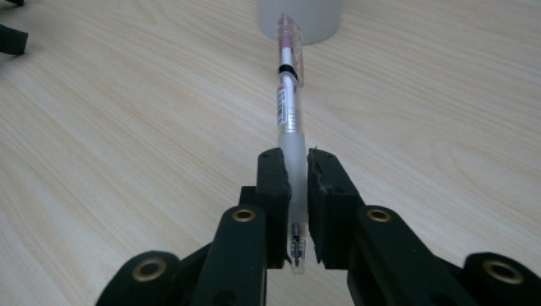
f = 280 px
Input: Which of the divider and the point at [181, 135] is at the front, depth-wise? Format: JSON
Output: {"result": null}
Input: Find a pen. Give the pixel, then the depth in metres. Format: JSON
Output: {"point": [289, 109], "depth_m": 0.121}
